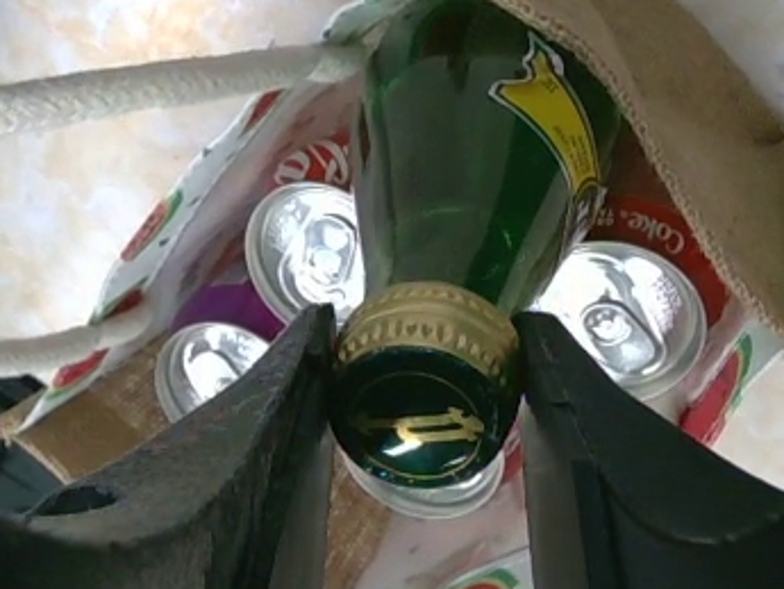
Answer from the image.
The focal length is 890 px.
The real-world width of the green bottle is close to 4 centimetres.
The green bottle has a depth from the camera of 17 centimetres.
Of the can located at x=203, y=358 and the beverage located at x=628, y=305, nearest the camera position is the beverage.
